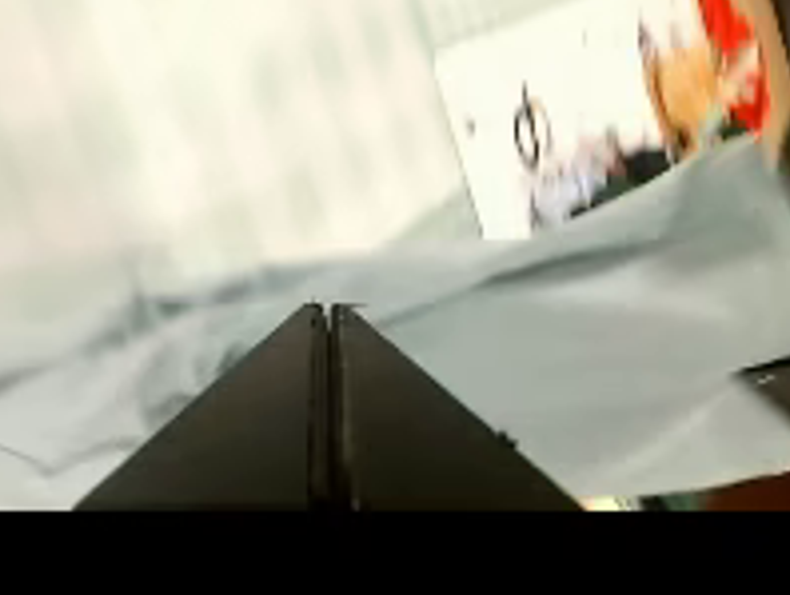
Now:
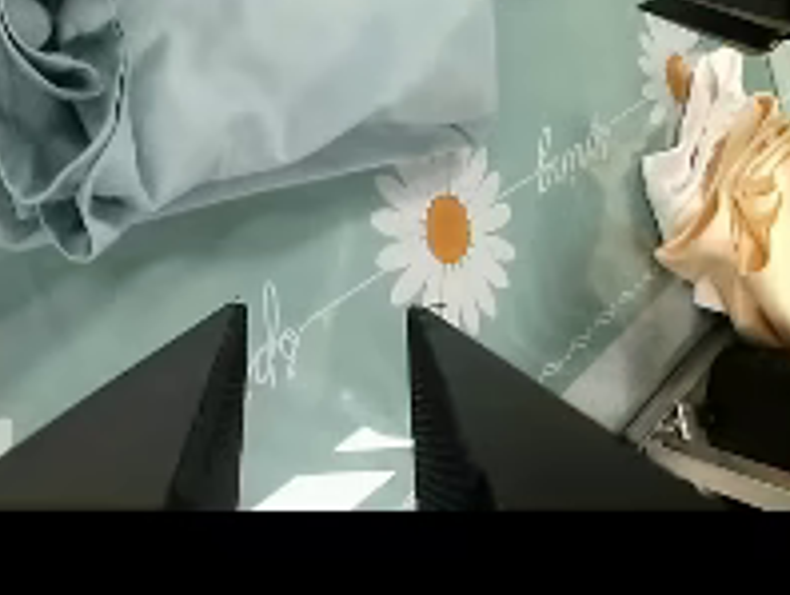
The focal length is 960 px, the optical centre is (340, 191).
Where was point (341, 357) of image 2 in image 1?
out of view
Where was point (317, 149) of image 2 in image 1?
out of view
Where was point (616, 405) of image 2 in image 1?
out of view
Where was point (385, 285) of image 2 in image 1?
out of view
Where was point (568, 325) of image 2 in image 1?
out of view
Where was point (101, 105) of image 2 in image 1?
out of view
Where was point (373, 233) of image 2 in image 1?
out of view
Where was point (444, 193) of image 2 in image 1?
out of view
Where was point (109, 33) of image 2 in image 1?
out of view
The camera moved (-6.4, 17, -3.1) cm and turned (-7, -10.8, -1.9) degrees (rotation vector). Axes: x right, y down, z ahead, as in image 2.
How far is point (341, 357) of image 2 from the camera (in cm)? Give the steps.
Same point in image 1: out of view, so can't triangulate
Depth ≈ 45.4 cm
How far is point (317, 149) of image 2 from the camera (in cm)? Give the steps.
Same point in image 1: out of view, so can't triangulate
Depth ≈ 45.8 cm
